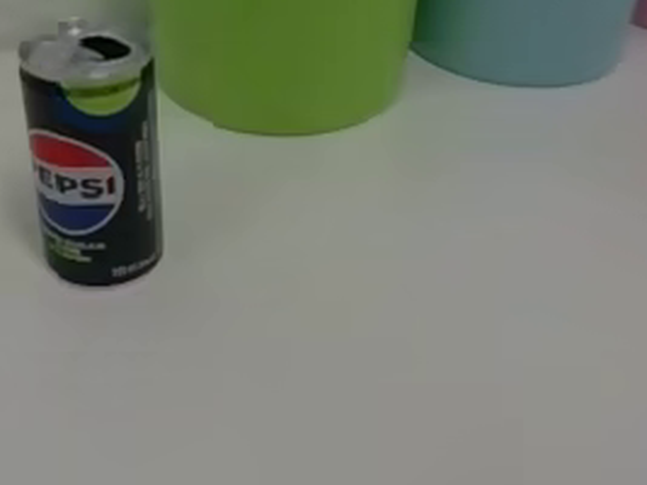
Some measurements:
The object referred to as the can at (88, 112) is roughly 10.8 centimeters long.
From the image, the width of the can at (88, 112) is estimated at 4.8 centimeters.
From where the picture was taken, the can at (88, 112) is about 35.5 centimeters away.
